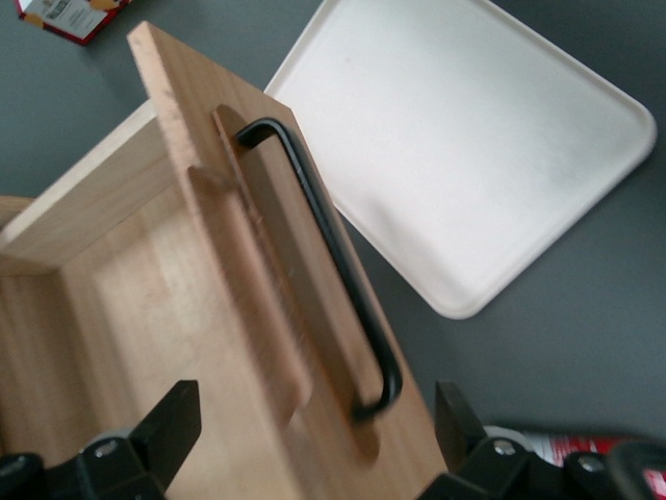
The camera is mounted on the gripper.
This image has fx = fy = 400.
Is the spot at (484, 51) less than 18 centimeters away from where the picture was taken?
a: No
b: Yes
a
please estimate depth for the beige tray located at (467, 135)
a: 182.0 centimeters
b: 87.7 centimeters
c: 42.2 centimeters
c
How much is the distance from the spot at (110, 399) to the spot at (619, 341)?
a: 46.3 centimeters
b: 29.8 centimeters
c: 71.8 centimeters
a
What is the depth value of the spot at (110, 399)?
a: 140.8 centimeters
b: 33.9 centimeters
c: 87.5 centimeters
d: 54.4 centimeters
b
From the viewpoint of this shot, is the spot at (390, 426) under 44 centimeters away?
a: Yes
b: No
a
